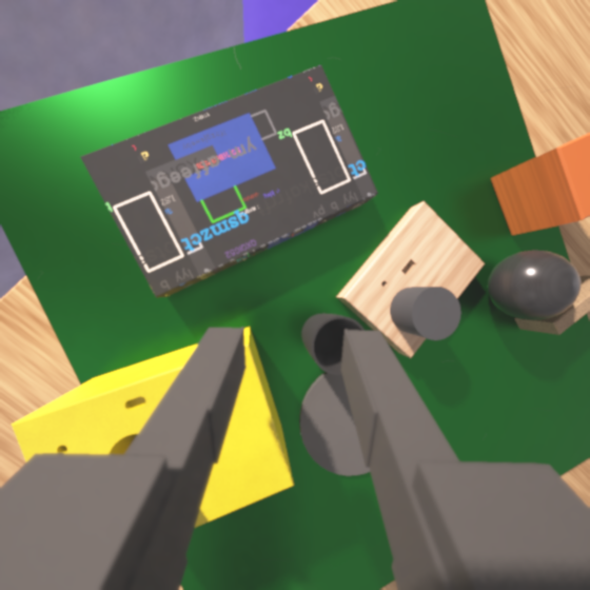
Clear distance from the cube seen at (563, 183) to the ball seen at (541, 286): 1.8 cm
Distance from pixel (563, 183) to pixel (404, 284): 12.2 cm
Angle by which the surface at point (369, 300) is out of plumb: 90°
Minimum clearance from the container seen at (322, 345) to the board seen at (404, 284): 1.2 cm
